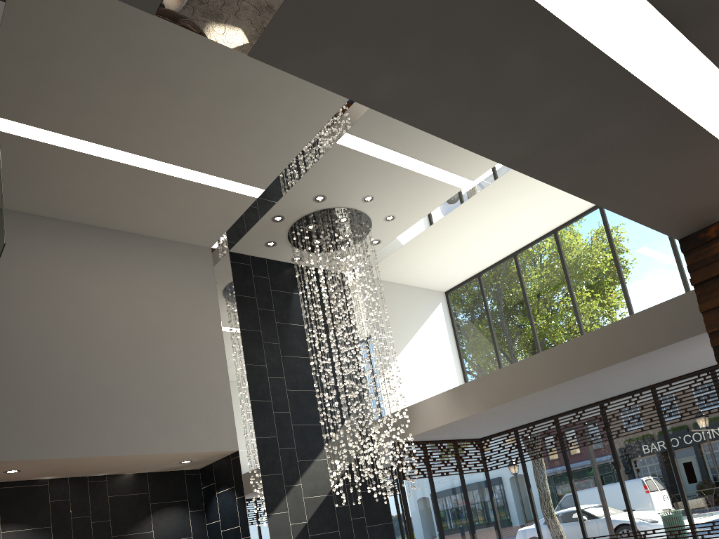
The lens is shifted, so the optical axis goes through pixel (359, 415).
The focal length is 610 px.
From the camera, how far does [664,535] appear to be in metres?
9.09

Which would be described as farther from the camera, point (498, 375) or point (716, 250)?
point (498, 375)

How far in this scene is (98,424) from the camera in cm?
740

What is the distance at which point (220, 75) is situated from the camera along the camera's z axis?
5972mm

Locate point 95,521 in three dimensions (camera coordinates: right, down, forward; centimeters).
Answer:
(-362, 146, 830)

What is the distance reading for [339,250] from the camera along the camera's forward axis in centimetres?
869

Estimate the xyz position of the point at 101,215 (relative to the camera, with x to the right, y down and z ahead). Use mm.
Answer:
(-3350, -2595, 7861)

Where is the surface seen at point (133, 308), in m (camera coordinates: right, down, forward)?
(-3.02, -1.42, 8.09)

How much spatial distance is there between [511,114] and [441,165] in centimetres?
611

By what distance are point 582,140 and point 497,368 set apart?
900 centimetres

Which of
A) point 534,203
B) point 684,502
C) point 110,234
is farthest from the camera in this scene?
point 534,203

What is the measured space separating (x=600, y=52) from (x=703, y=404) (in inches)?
306

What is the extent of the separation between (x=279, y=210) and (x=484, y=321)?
494cm

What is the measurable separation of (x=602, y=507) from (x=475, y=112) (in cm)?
876

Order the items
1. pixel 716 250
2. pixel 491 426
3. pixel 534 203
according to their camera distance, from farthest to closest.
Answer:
pixel 491 426, pixel 534 203, pixel 716 250

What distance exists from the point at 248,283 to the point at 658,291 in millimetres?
6286

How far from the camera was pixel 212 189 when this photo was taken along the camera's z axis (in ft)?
25.4

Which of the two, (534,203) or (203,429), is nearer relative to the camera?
(203,429)

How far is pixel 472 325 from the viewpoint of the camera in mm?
11995

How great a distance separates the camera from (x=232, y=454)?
8651 mm

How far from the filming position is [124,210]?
25.7 feet

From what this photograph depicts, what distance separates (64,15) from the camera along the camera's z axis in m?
5.07

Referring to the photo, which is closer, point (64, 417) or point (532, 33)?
point (532, 33)
